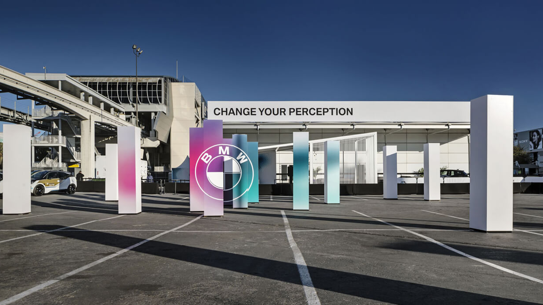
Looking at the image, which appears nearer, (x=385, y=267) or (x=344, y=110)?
(x=385, y=267)

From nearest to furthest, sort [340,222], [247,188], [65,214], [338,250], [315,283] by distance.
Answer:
[315,283] < [338,250] < [340,222] < [65,214] < [247,188]

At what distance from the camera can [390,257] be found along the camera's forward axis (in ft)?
20.8

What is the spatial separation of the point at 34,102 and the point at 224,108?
30964mm

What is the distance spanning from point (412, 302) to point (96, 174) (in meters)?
38.6

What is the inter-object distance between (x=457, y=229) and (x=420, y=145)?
24.5 metres

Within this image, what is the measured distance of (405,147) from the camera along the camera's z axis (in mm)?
32296

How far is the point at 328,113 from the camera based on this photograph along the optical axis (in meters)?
30.7

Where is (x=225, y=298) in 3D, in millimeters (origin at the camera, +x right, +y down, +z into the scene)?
(-565, 1807, 4205)

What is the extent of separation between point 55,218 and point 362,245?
10.3 m

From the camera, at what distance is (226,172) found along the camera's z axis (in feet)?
49.9

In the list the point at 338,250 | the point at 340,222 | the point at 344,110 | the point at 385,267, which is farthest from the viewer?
the point at 344,110

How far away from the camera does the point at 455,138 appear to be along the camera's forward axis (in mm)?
32458

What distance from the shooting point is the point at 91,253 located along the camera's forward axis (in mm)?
6612

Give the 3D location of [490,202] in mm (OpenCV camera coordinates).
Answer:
(5921, 1357, 9209)

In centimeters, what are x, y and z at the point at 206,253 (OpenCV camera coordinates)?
(-125, 197, 661)

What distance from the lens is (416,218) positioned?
11934 millimetres

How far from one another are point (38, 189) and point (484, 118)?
24.5 meters

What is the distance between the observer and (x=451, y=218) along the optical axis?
39.5ft

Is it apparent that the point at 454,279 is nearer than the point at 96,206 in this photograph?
Yes

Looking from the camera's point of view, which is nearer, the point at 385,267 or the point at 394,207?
the point at 385,267

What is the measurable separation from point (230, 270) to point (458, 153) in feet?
107

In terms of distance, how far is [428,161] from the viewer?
19.6 meters
